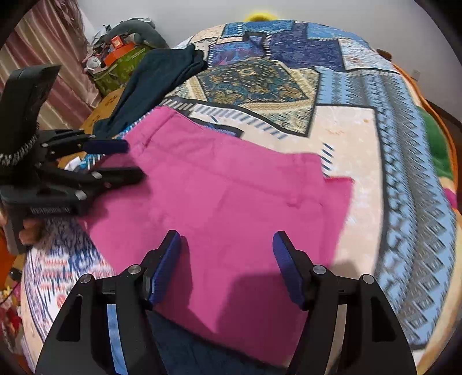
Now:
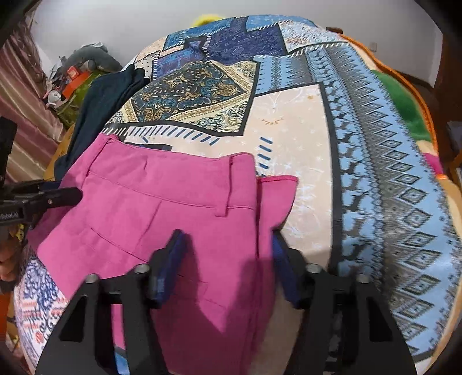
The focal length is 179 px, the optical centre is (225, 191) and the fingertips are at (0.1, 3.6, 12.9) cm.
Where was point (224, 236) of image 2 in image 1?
[296, 224]
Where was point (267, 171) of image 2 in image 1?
[330, 173]
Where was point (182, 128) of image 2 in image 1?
[254, 118]
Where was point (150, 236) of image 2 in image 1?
[222, 216]
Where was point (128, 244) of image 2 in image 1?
[196, 221]
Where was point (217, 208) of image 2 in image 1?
[290, 197]
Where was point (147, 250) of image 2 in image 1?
[218, 230]
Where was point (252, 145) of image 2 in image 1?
[317, 148]
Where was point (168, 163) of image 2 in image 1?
[240, 148]
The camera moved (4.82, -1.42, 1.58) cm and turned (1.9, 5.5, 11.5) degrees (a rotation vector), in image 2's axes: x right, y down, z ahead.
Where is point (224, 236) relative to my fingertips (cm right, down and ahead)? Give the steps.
Match in image 1: (296, 224)
Lens distortion: too large to triangulate
Depth by eye ≈ 11.2 cm
Right of the camera = (x - centre x) × depth / focal length = (224 - 225) × 11.2 / 179 = -0.1 cm
Down from the camera = (y - centre y) × depth / focal length = (236 - 191) × 11.2 / 179 = 2.8 cm
Offset = (right, down, depth) - fingertips = (-0.1, 2.8, 11.2) - (0.1, 3.6, 12.9) = (-0.2, -0.8, -1.7) cm
Is that point where the fingertips would close? maybe
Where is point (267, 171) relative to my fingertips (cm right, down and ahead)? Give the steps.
Match in image 1: (330, 173)
Lens distortion: too large to triangulate
Depth by eye ≈ 14.7 cm
Right of the camera = (x - centre x) × depth / focal length = (267 - 225) × 14.7 / 179 = 3.4 cm
Down from the camera = (y - centre y) × depth / focal length = (171 - 191) × 14.7 / 179 = -1.6 cm
Offset = (right, down, depth) - fingertips = (3.4, -1.6, 14.7) - (0.1, 3.6, 12.9) = (3.3, -5.2, 1.8) cm
Is that point where the fingertips would close? no
